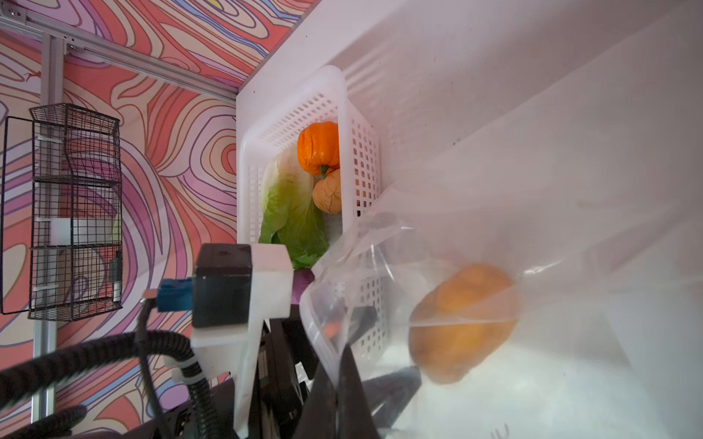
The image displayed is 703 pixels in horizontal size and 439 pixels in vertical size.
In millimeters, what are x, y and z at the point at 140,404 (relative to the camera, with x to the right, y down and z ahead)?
(-480, 423, 597)

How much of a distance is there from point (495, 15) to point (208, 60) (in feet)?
2.22

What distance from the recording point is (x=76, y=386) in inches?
20.90

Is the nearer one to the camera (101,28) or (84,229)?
(84,229)

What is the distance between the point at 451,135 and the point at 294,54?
0.40 meters

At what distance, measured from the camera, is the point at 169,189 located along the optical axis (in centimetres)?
66.5

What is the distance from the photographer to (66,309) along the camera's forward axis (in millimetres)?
500

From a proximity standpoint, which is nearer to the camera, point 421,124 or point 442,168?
point 442,168

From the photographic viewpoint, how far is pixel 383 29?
33.7 cm

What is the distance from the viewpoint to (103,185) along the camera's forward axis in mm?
524

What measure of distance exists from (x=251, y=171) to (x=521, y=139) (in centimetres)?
38.4

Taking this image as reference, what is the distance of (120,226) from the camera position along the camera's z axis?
494 mm

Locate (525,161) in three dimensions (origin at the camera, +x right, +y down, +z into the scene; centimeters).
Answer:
(16.5, -4.7, 21.6)

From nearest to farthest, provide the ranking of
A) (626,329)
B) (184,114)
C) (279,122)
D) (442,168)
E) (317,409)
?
(317,409), (626,329), (442,168), (279,122), (184,114)

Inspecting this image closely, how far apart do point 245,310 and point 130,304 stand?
68.6 cm

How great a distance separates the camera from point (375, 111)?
34.3 cm

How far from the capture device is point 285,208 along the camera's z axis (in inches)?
14.07

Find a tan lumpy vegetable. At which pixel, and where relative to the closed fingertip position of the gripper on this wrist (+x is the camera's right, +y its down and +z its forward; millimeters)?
[329,191], offset (-9, -82, 219)
